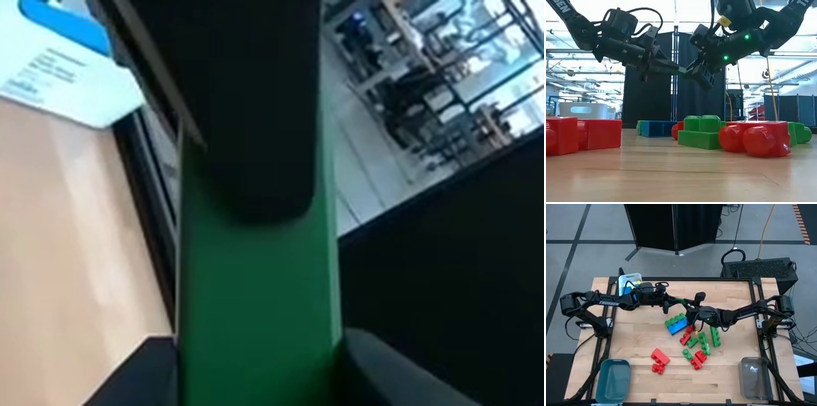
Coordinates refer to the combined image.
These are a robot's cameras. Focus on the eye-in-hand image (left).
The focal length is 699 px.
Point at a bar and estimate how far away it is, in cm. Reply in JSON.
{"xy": [256, 368], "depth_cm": 9.9}
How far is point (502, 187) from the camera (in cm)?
132.6
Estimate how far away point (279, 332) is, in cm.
10.1
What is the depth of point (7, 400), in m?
0.289
